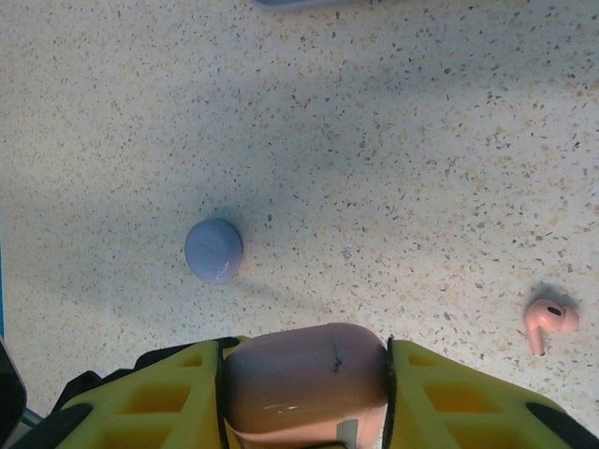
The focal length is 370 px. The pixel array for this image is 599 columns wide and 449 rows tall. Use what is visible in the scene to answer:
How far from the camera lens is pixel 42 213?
408 millimetres

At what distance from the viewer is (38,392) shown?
0.450 metres

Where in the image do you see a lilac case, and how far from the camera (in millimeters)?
(213, 250), 273 millimeters

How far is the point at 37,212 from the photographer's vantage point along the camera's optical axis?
0.411 metres

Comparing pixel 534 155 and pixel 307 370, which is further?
pixel 534 155

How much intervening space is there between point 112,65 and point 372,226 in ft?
0.920

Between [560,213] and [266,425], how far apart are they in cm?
18.9

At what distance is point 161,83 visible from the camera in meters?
0.307

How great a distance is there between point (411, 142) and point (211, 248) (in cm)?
15.8

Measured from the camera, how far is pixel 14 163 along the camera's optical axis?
0.424 metres

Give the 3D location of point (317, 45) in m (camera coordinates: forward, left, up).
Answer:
(0.241, -0.011, 0.121)

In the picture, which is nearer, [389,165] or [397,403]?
[397,403]

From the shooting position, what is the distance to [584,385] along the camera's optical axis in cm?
19.2

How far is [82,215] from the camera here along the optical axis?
37.4 centimetres

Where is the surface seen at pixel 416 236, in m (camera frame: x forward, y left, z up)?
(0.224, -0.071, -0.005)

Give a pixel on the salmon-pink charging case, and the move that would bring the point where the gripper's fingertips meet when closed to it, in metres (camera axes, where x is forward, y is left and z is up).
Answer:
[304,379], offset (-0.016, 0.001, 0.003)

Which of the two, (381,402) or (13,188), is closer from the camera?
(381,402)

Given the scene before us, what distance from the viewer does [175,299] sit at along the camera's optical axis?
32.4 cm

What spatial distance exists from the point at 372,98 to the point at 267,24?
0.318ft
